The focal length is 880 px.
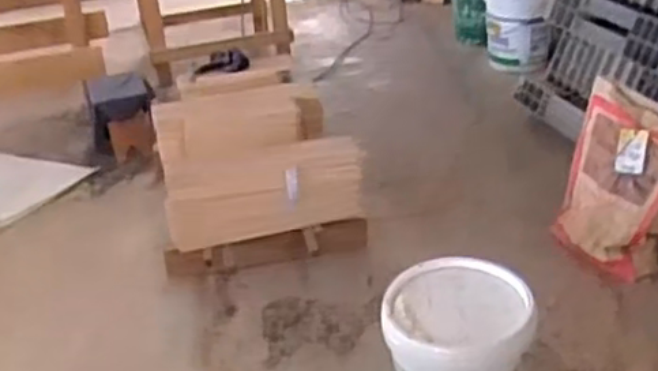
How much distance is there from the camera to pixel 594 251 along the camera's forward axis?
2385mm

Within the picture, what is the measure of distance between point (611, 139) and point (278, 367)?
1057 millimetres

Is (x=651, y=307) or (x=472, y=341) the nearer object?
(x=472, y=341)

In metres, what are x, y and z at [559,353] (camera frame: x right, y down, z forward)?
(0.550, 0.402, 2.074)

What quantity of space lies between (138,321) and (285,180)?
21.53 inches

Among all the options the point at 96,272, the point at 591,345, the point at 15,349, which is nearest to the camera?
the point at 591,345

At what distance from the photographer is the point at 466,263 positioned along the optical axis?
1.863m

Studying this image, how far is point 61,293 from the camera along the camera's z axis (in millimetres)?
2645

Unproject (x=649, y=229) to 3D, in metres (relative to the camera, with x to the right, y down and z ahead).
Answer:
(0.828, 0.115, 2.269)

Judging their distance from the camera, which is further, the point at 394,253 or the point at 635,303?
the point at 394,253

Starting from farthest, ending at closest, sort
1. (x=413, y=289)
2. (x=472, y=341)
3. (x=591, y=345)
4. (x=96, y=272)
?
(x=96, y=272), (x=591, y=345), (x=413, y=289), (x=472, y=341)

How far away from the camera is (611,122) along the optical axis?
2339 mm

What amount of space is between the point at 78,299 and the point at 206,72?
0.850 meters

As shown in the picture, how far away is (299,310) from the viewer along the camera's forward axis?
228.2 centimetres

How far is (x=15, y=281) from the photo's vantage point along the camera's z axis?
2694mm

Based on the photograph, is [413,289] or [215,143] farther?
[215,143]

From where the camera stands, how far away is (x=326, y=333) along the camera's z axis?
2.199 m

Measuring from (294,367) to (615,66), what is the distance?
147.4cm

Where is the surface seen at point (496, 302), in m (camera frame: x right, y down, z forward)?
(0.326, 0.227, 1.698)

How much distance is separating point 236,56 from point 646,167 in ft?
4.474

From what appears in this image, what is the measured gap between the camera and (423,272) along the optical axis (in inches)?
73.06

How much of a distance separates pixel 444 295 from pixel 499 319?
132mm

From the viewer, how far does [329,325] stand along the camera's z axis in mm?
2221
